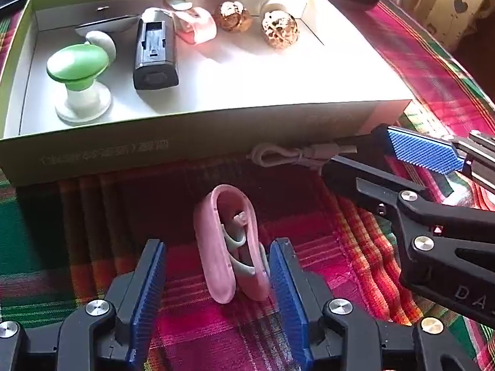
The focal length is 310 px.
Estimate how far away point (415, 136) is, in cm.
15.1
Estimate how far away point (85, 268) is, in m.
0.121
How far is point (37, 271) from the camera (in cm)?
11.5
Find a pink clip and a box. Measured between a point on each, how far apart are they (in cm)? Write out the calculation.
Pink clip: pixel (224, 220), depth ≈ 13.9 cm
Box: pixel (241, 93), depth ≈ 19.5 cm
Gap across the image ≈ 7.2 cm
Depth gap = 19.5 − 13.9 = 5.6 cm
Straight-line distance = √(gap across the image² + depth gap²) = √(7.2² + 5.6²) = 9.1 cm
